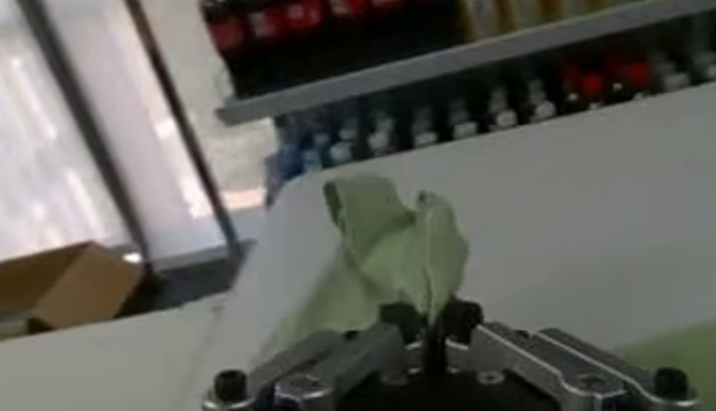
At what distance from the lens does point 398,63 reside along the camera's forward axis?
1.084 metres

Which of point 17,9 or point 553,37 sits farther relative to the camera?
point 17,9

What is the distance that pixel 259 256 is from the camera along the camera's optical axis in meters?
0.525

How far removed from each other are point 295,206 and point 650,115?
30.8cm

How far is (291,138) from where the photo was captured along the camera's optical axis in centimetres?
137.4

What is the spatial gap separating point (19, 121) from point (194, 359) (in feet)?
6.056

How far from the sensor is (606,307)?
365 millimetres

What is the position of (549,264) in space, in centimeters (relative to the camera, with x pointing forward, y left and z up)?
(41.0, -11.9, -3.6)

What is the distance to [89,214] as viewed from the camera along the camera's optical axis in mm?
2144

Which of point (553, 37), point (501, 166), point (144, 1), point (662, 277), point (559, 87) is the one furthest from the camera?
point (144, 1)

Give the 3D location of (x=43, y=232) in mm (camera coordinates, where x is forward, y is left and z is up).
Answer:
(2195, 1010, -83)

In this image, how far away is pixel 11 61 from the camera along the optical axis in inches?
75.36

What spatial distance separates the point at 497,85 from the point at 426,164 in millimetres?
766

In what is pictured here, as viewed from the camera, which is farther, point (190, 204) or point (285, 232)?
point (190, 204)

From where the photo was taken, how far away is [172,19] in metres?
1.742

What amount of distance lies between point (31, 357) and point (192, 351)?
13.9cm

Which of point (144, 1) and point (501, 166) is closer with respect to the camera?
point (501, 166)

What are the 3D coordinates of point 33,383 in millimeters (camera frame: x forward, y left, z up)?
(468, 218, -119)

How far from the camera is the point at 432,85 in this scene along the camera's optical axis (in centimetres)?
135.8

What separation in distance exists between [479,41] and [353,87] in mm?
224

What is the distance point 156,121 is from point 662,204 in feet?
5.662

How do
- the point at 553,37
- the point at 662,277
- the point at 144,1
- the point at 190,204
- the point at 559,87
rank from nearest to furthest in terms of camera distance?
1. the point at 662,277
2. the point at 553,37
3. the point at 559,87
4. the point at 144,1
5. the point at 190,204

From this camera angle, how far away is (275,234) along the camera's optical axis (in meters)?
0.548
